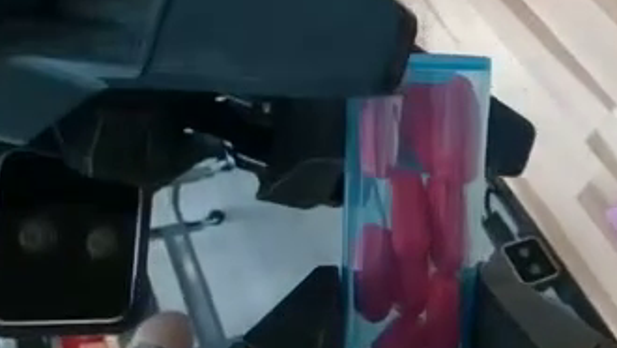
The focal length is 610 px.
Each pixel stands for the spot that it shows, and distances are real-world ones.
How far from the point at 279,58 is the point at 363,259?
0.035m

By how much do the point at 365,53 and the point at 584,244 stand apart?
0.494 meters

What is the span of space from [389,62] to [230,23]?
2.3cm

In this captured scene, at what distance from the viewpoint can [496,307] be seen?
84 millimetres

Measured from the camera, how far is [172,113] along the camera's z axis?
0.162 m

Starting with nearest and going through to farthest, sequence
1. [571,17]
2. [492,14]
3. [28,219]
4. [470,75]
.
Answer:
[470,75] → [28,219] → [571,17] → [492,14]

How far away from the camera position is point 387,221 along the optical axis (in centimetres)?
9.7

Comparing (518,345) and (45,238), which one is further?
(45,238)

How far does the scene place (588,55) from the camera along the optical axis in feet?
1.570

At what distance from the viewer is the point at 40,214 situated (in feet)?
0.497

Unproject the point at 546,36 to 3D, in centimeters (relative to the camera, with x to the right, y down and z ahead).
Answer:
(20.5, -11.8, 51.3)

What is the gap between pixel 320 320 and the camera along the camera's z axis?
81mm

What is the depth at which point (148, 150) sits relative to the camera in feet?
0.515

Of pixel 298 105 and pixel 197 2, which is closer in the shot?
pixel 197 2

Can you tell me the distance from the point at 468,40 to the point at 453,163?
0.543 metres

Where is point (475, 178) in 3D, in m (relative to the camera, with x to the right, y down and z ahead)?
(0.027, 0.001, 0.096)

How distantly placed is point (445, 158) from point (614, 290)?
468 millimetres

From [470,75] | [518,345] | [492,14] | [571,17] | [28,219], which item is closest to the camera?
[518,345]

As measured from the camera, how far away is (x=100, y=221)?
161 mm

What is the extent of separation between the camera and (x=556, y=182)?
1.731 ft

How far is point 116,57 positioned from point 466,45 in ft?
1.843

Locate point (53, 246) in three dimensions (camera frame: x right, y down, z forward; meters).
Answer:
(-0.063, 0.018, 0.154)
